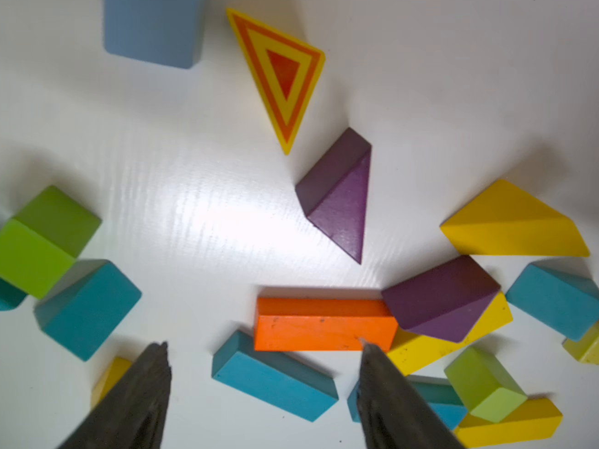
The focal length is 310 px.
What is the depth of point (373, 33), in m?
0.14
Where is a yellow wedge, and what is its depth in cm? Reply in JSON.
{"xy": [277, 74], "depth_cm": 11.3}
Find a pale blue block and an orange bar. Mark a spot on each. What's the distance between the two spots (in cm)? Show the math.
Pale blue block: pixel (154, 5), depth ≈ 9.9 cm
Orange bar: pixel (326, 324), depth ≈ 18.6 cm
Gap in the image plane ≈ 15.2 cm
Depth gap = 18.6 - 9.9 = 8.7 cm
Total distance = sqrt(gap in the image plane^2 + depth gap^2) = sqrt(15.2^2 + 8.7^2) = 17.5 cm
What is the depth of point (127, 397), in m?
0.07
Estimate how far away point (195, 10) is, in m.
0.10
